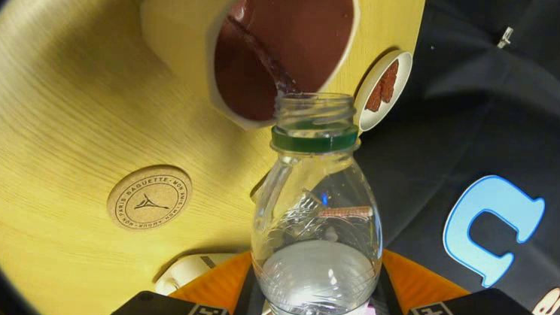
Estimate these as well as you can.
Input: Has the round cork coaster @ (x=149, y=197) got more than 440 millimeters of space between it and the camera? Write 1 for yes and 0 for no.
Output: 0
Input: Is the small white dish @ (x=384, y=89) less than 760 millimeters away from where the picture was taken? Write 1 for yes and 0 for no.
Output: 1
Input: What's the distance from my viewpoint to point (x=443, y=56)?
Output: Approximately 648 millimeters.
